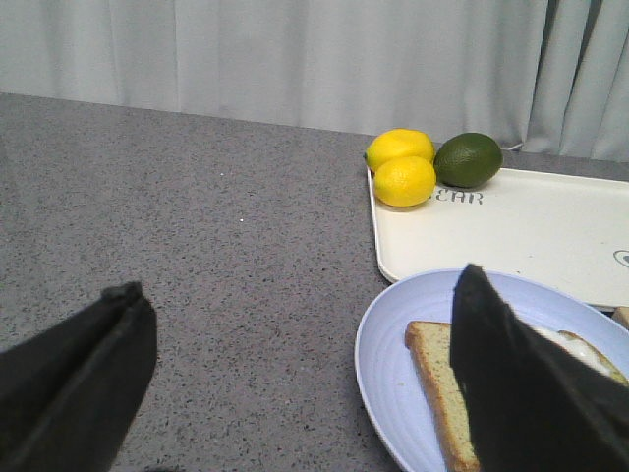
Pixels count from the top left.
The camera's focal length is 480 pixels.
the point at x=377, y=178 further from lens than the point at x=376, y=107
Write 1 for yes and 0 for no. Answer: 0
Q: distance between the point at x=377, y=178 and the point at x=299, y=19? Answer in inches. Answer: 10.7
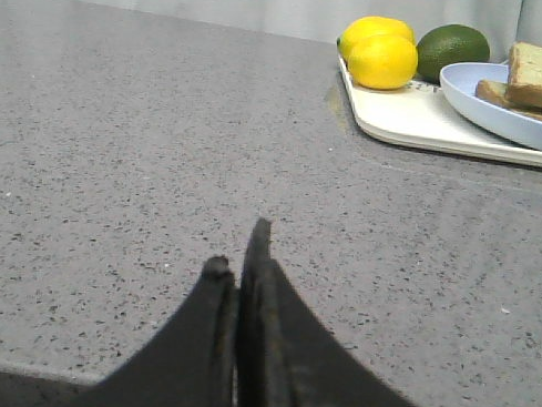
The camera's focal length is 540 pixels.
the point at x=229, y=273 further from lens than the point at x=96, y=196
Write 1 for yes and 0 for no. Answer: 0
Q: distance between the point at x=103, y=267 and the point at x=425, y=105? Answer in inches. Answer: 15.7
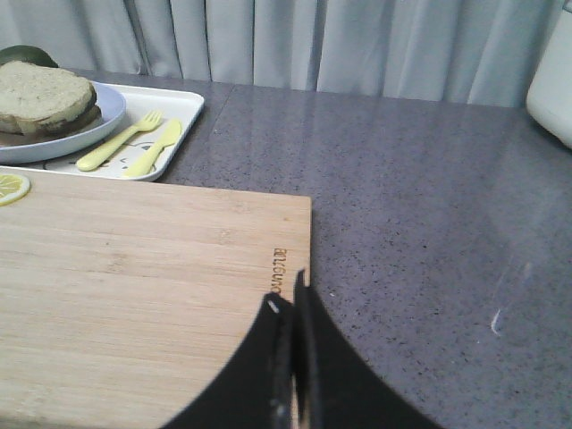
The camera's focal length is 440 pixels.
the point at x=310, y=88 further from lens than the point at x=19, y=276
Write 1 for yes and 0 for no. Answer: 1
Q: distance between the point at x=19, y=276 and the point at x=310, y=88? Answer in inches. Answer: 21.9
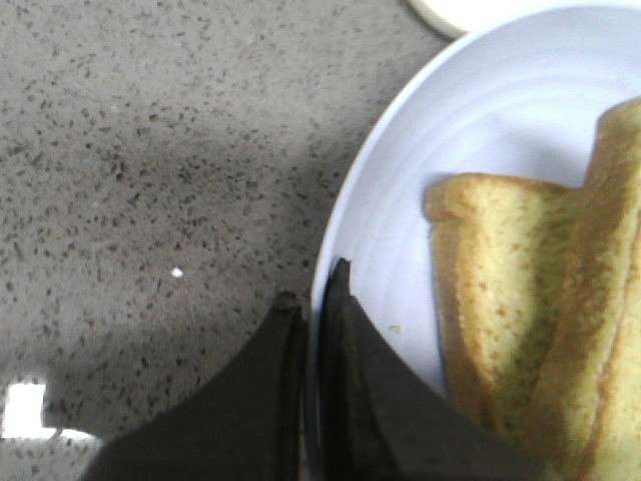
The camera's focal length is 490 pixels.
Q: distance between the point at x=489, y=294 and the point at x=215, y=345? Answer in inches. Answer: 3.3
